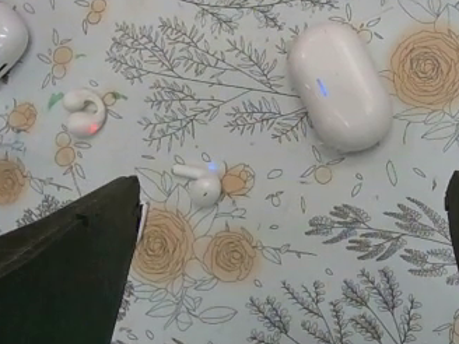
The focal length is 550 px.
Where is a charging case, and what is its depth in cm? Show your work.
Position in the image: (339, 86)
Edge pixels: (312, 26), (368, 148)
Size in the image = √((368 − 312)² + (148 − 26)²) = 134 px
Physical size ≈ 6.7 cm
Distance = focal length × physical size / size in the image = 550 × 6.7 / 134 = 27.5 cm
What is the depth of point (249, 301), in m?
0.28
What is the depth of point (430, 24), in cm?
28.5
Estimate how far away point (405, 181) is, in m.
0.28
